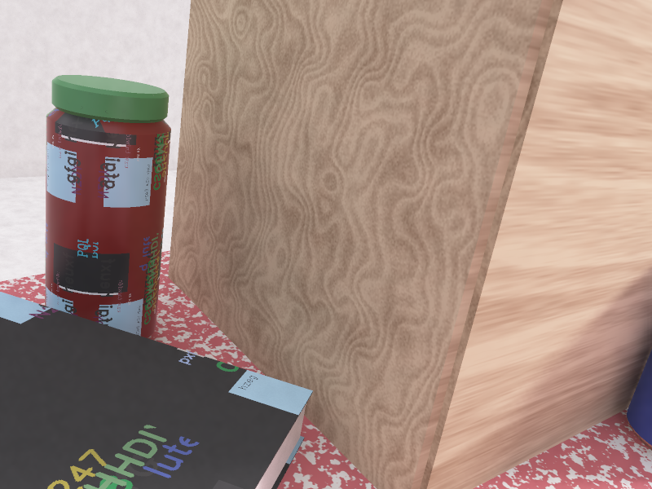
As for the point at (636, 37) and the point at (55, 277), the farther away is the point at (55, 277).
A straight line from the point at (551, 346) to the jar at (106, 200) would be 0.232 m long.
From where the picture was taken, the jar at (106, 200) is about 0.297 m away.
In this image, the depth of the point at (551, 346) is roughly 0.274 m.
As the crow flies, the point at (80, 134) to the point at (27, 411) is 0.132 m.
